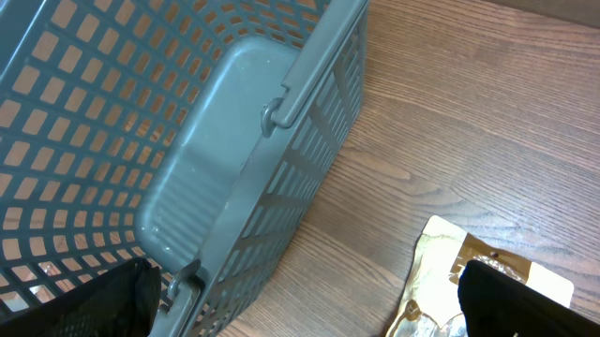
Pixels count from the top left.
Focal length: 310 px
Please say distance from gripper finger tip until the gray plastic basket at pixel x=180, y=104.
About 0.405 metres from the gray plastic basket.
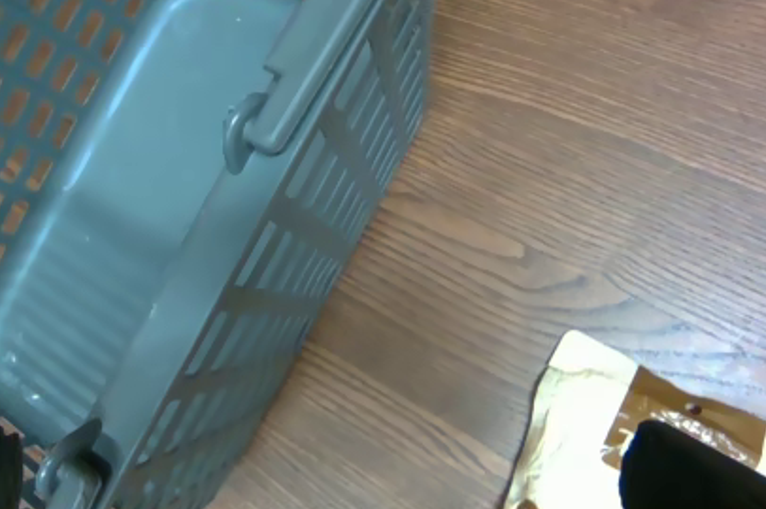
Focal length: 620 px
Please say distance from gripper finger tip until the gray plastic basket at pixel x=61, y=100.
About 0.404 metres from the gray plastic basket.
